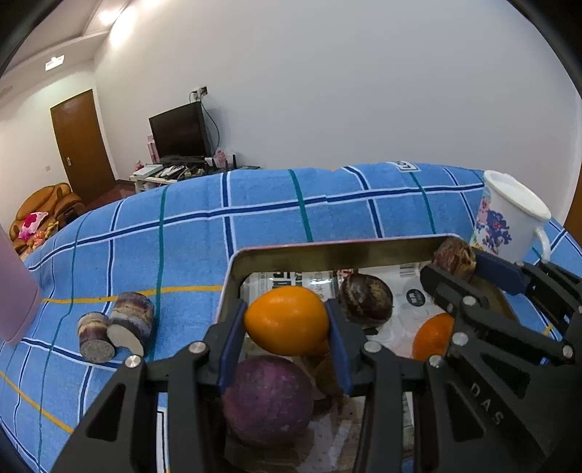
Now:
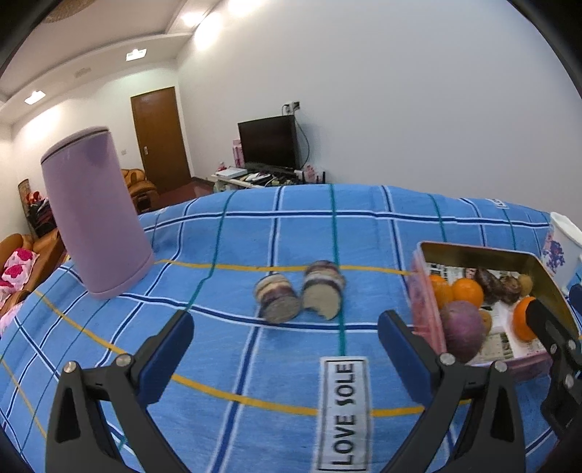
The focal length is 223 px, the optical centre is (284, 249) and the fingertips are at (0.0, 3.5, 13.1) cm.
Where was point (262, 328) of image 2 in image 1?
[93, 368]
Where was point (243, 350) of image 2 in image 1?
[79, 391]
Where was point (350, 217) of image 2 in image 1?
[178, 223]
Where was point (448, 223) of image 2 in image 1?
[314, 206]
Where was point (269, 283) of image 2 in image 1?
[81, 325]
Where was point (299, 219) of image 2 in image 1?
[130, 236]
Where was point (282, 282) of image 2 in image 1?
[90, 322]
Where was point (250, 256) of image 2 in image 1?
[94, 287]
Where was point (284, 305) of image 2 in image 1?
[93, 347]
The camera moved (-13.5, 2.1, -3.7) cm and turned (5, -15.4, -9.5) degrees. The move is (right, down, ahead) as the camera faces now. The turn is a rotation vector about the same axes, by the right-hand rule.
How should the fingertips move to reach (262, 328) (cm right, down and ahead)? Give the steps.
Match in image 1: (93, 368)
Lens distortion: too large to triangulate
Depth by eye: about 19.6 cm
Right of the camera: about -2.1 cm
Down from the camera: about 7.3 cm
Offset = (right, down, depth) - fingertips = (-2.1, 7.3, 19.6) - (0.0, 3.5, 13.1) = (-2.1, 3.8, 6.5) cm
Would the fingertips close on that exact spot? no
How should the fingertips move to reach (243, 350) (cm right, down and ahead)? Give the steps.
Match in image 1: (79, 391)
Lens distortion: too large to triangulate
Depth by eye: about 17.6 cm
Right of the camera: about -3.6 cm
Down from the camera: about 8.8 cm
Offset = (right, down, depth) - fingertips = (-3.6, 8.8, 17.6) - (0.0, 3.5, 13.1) = (-3.6, 5.3, 4.5) cm
Would the fingertips close on that exact spot? no
